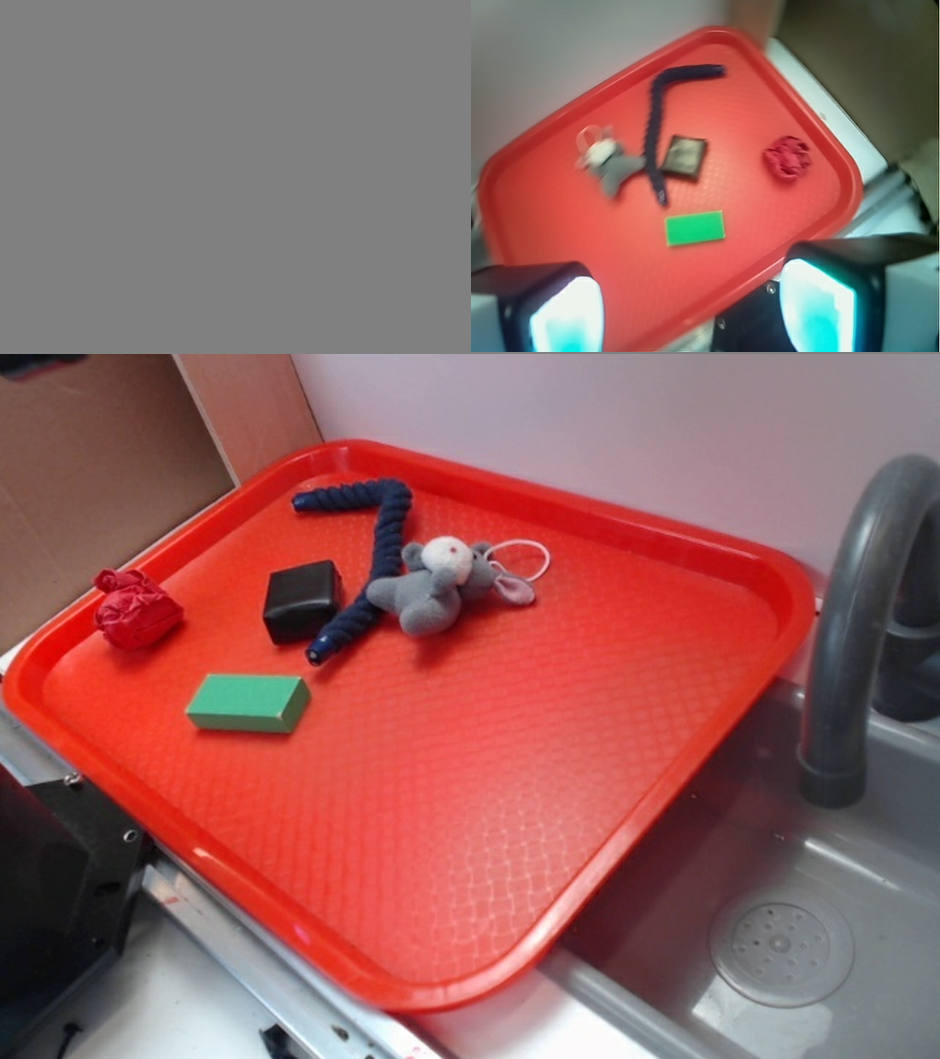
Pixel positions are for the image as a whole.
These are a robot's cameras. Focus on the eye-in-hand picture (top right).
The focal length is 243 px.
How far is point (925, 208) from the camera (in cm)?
26.2
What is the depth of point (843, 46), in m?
0.246
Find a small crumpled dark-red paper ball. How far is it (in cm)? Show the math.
Location: (788, 157)
Opposite edges: (773, 173), (804, 142)
Size in the image = √((804 − 773)² + (173 − 142)²) = 44 px
Physical size ≈ 4.5 cm
Distance = focal length × physical size / size in the image = 243 × 4.5 / 44 = 24.9 cm
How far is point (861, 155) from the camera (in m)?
0.282
